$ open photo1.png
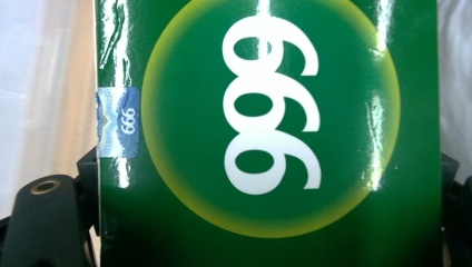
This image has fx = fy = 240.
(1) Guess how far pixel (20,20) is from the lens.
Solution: 32.3 cm.
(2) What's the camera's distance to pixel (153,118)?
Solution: 6.7 cm.
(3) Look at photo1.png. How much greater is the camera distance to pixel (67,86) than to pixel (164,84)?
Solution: 23.7 cm.
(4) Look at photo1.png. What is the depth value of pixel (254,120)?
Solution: 6.6 cm.
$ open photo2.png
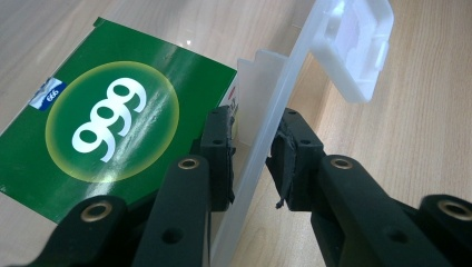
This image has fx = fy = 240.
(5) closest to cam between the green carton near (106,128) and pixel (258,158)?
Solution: Pixel (258,158).
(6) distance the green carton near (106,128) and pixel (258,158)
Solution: 6.5 cm.
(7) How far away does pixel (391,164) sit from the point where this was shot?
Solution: 17.4 cm.
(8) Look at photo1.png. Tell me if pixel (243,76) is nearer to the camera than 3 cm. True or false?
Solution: False.
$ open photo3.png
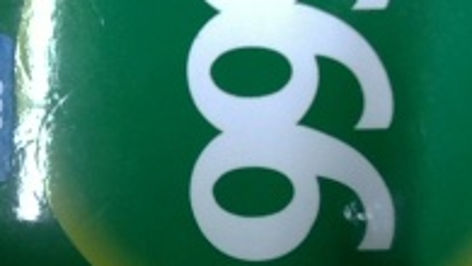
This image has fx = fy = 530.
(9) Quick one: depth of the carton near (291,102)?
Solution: 5.9 cm.
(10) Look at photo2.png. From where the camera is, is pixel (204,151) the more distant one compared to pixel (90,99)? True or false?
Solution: False.
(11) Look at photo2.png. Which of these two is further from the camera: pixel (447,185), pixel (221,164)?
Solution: Pixel (447,185).
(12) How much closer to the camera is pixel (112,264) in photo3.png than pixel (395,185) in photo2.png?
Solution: 10.8 cm.
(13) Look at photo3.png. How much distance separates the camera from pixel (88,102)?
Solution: 5.9 cm.
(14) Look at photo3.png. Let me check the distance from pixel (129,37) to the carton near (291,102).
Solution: 1.9 cm.
